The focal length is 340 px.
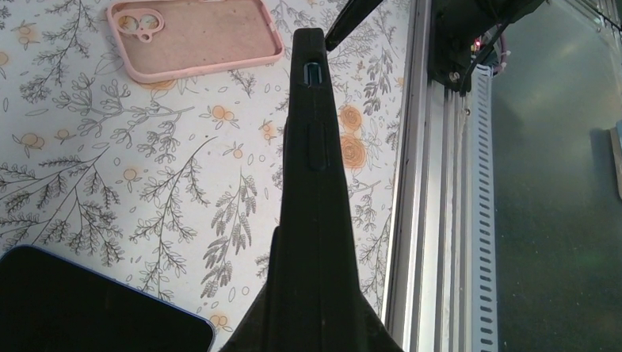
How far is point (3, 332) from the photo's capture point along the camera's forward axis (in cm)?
20.0

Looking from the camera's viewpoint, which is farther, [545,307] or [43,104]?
[545,307]

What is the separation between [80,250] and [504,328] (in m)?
0.424

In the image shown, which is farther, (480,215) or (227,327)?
(480,215)

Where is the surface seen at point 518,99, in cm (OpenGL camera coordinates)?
(32.6, 12.0, -53.9)

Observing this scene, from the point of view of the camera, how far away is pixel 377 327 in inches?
2.66

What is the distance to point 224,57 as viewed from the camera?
1.067 ft

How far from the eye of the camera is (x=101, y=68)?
274mm

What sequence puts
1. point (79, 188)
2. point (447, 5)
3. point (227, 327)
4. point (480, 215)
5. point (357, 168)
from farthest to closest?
point (447, 5) > point (480, 215) > point (357, 168) > point (79, 188) > point (227, 327)

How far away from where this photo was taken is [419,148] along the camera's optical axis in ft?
1.351

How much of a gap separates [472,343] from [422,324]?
2.64 inches

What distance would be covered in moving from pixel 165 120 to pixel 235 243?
0.119m

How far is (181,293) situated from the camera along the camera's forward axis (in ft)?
0.840

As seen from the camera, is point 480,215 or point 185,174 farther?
point 480,215

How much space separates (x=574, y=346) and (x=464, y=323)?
18.6 centimetres

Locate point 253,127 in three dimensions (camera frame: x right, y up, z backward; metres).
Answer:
(-0.055, 0.046, -0.322)

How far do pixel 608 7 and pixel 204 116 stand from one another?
103.5 centimetres

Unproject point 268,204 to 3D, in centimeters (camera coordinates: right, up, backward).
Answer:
(-3.9, -2.6, -30.7)

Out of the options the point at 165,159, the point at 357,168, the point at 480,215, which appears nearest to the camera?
the point at 165,159

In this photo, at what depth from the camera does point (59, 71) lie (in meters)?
0.259

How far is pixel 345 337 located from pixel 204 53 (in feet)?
1.027

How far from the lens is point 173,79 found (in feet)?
0.973

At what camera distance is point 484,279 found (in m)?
0.394
